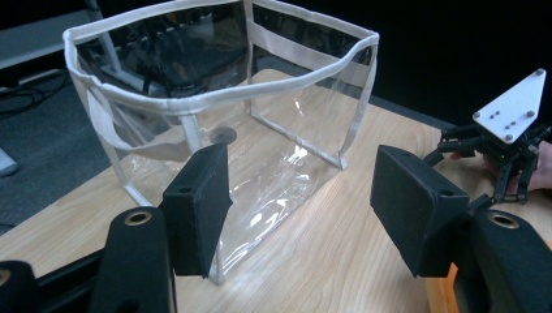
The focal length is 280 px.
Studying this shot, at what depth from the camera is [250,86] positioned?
197 millimetres

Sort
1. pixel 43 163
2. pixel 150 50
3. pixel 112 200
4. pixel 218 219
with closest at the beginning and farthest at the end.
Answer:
pixel 218 219 → pixel 150 50 → pixel 112 200 → pixel 43 163

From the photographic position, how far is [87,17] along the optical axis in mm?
1529

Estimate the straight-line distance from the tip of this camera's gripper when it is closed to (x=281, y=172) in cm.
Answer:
31.0

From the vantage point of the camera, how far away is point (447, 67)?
1.152m

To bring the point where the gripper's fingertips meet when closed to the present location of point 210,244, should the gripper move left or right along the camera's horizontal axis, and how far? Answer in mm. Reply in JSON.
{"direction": "left", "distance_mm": 29}

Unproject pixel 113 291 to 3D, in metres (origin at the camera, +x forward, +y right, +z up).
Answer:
(0.049, -0.028, -0.023)

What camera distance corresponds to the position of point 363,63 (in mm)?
315

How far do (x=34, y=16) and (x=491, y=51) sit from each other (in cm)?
206.8

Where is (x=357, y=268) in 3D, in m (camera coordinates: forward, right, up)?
(0.322, 0.093, -0.127)

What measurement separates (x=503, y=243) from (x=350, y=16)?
4.513 feet

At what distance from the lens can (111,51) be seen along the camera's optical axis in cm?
29.9

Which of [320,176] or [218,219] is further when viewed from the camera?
[320,176]

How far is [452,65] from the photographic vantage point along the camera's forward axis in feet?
3.733

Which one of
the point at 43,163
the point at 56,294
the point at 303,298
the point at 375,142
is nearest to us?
the point at 56,294

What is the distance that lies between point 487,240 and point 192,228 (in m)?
0.069

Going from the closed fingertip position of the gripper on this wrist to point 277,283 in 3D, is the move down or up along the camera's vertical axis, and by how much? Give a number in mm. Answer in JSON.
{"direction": "down", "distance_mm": 130}

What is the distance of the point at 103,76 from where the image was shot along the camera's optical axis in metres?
0.300

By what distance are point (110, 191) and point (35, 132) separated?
1376 mm

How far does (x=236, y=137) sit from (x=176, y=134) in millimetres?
276

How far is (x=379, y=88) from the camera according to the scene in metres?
1.376

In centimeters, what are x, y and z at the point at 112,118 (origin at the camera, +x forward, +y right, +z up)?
(24.5, -14.2, 3.4)

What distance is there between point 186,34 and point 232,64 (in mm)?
78

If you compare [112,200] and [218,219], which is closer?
[218,219]

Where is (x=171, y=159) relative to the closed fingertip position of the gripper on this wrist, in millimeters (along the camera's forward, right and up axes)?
(113, -94, 5)

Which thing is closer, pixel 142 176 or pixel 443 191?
pixel 443 191

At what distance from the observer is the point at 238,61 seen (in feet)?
1.380
